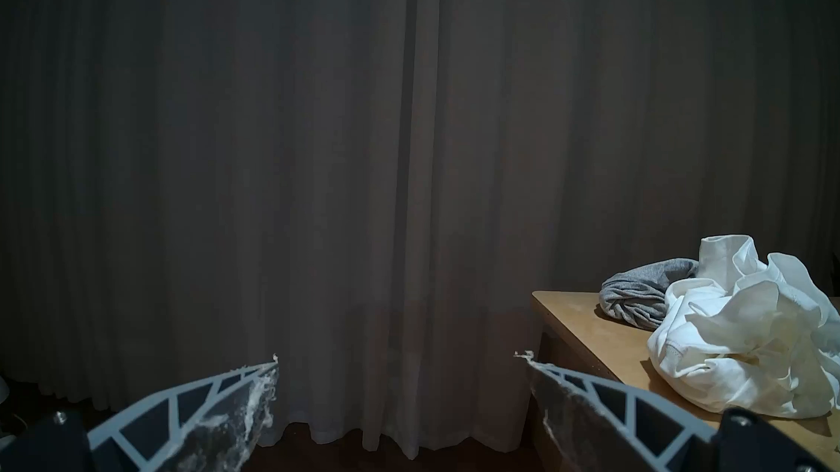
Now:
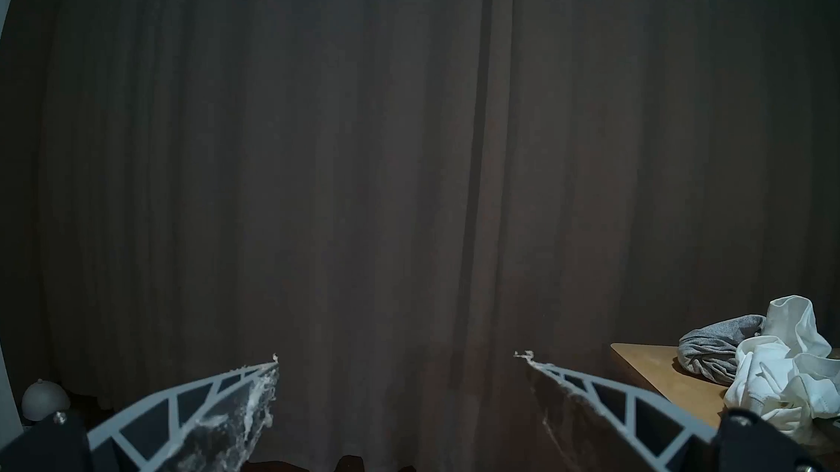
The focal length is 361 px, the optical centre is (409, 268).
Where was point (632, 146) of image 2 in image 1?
[566, 96]
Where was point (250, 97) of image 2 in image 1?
[165, 53]
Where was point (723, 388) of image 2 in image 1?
[645, 334]
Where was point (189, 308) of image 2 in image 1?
[116, 283]
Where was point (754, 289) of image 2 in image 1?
[691, 240]
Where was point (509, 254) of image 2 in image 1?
[443, 210]
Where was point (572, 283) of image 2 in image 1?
[508, 238]
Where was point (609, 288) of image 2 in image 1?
[545, 241]
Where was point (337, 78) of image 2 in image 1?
[255, 28]
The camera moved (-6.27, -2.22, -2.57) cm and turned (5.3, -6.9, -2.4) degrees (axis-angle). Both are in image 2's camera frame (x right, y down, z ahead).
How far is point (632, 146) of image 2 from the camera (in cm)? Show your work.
In image 1: (566, 96)
Lens distortion: too large to triangulate
Depth ≈ 95.9 cm
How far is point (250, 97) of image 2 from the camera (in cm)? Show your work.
In image 1: (165, 53)
Lens distortion: too large to triangulate
Depth ≈ 103.3 cm
